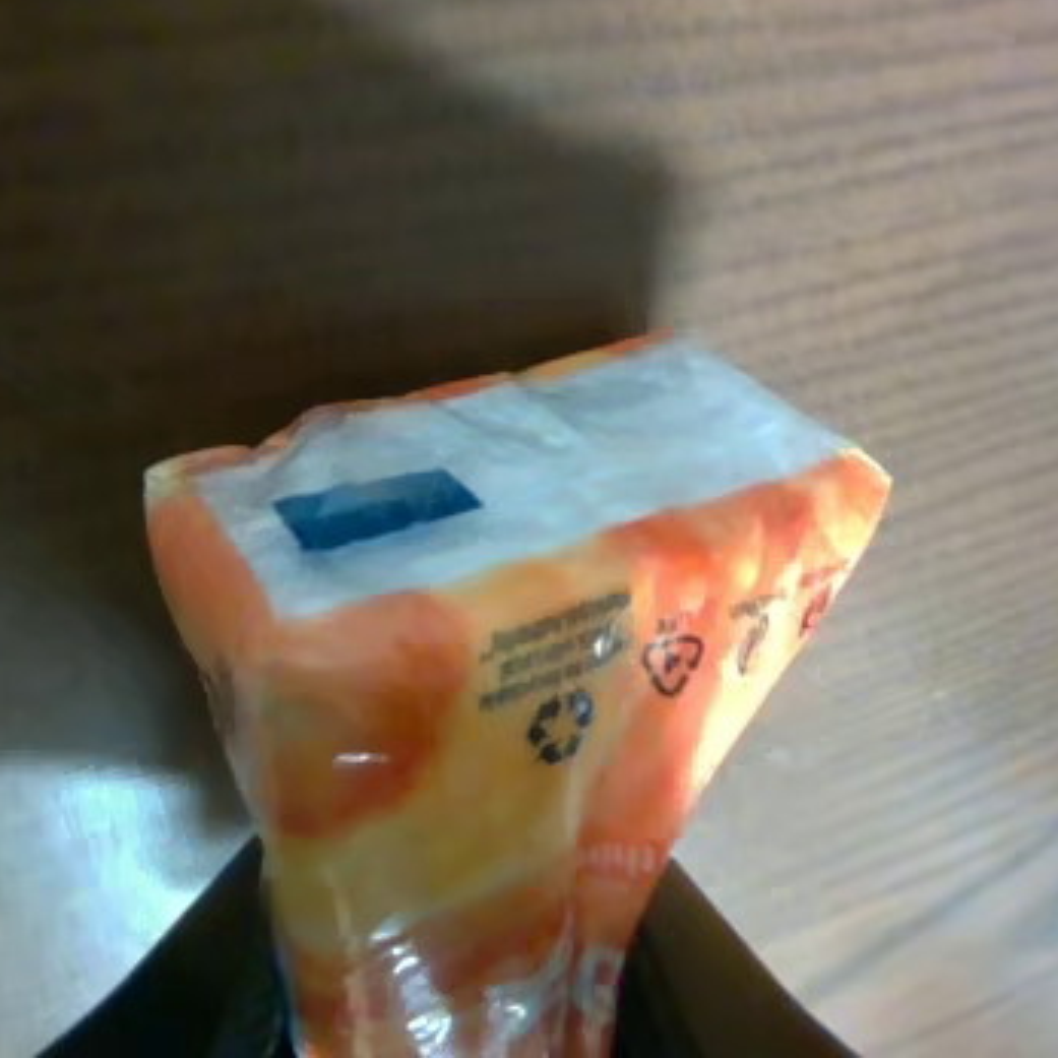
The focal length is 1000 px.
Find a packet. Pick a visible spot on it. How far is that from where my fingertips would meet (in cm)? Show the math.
Where the fingertips would meet: pixel (427, 860), depth: about 9.5 cm
Packet: pixel (501, 580), depth: about 6.2 cm
Forward = object depth - fingertip depth = 6.2 - 9.5 = -3.3 cm
Right of the fingertips: about 0.5 cm
Down from the fingertips: about -2.9 cm
Distance = sqrt(forward^2 + right^2 + down^2) = sqrt((-3.3)^2 + 0.5^2 + (-2.9)^2) = 4.4 cm
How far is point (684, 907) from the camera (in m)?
0.073
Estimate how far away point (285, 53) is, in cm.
6.7
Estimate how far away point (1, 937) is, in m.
0.099
